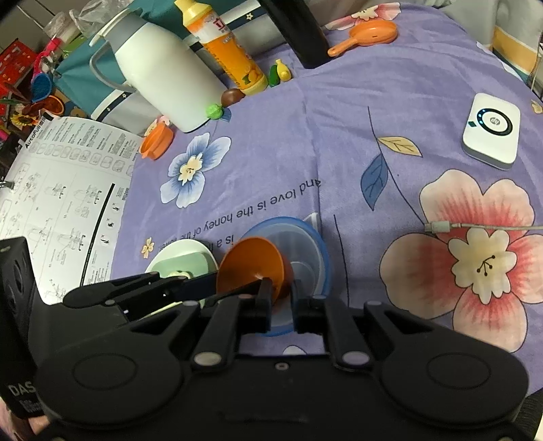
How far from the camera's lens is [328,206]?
25.7 cm

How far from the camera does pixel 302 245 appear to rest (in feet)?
0.679

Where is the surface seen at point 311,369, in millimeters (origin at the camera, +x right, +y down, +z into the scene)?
(7, 35, 53)

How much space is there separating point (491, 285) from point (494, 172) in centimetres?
10.8

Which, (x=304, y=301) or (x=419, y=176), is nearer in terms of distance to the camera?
(x=304, y=301)

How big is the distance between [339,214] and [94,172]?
2.256ft

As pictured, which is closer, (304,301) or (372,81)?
(304,301)

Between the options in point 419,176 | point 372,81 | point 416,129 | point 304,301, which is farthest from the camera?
point 372,81

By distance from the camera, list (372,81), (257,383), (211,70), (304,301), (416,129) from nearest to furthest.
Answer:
(257,383), (304,301), (416,129), (372,81), (211,70)

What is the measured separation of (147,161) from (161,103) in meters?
0.186

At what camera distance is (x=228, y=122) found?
1.438 feet

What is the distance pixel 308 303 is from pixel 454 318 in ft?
0.473

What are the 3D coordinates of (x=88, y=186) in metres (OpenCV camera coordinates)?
(-0.536, -0.105, 0.544)

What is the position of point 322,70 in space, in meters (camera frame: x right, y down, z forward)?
(0.070, -0.258, 0.363)

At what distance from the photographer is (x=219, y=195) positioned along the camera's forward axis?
35.6 cm

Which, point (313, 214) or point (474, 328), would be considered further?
point (313, 214)

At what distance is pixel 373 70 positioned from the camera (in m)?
0.309

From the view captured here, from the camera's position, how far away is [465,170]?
7.45 inches

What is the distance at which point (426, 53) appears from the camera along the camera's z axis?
0.884 feet

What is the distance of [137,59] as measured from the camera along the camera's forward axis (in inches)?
13.36

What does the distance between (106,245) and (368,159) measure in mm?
603

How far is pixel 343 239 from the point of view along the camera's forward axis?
23.3 centimetres

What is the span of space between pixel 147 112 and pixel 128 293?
679mm
